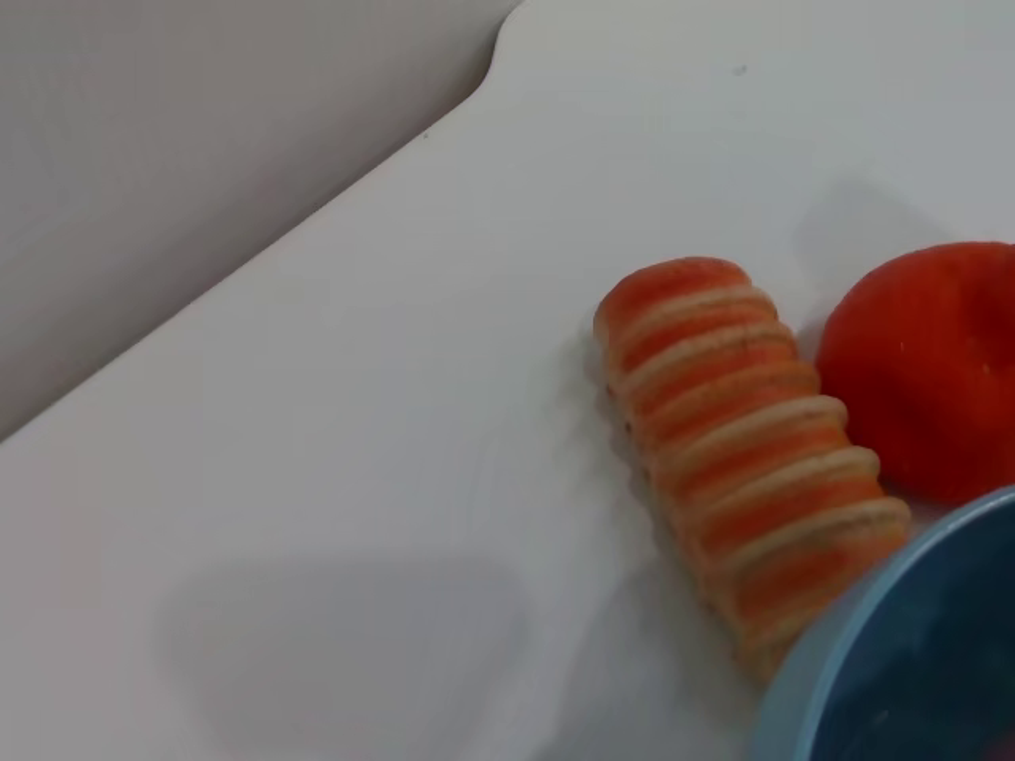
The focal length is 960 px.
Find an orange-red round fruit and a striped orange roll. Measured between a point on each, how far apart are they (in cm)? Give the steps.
Orange-red round fruit: at (917, 344), depth ≈ 28.2 cm
Striped orange roll: at (777, 508), depth ≈ 26.5 cm
Difference across the image ≈ 6.4 cm
Depth difference = 28.2 - 26.5 = 1.7 cm
Distance = √(difference across the image² + depth difference²) = √(6.4² + 1.7²) = 6.6 cm
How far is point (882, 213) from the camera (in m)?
0.371
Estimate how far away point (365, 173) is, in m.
0.416
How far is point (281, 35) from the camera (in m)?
0.340
